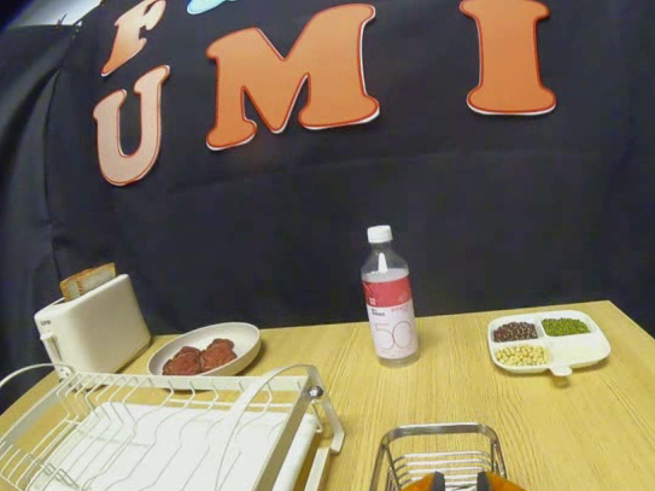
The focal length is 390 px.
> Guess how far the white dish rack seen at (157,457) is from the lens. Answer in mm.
338
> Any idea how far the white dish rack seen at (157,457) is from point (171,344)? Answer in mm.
299
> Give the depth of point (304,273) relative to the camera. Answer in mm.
737
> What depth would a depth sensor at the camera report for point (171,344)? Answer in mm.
621
